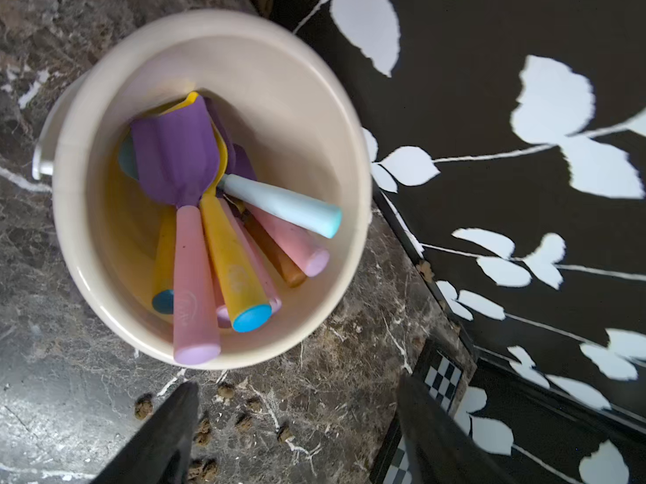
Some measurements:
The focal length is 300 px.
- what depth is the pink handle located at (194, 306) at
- 17.2 cm.
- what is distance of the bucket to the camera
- 20.1 cm.
